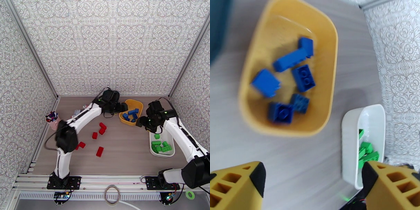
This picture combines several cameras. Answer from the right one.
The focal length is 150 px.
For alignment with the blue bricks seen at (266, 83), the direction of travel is left.
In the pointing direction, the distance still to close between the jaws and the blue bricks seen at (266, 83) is 161 millimetres.
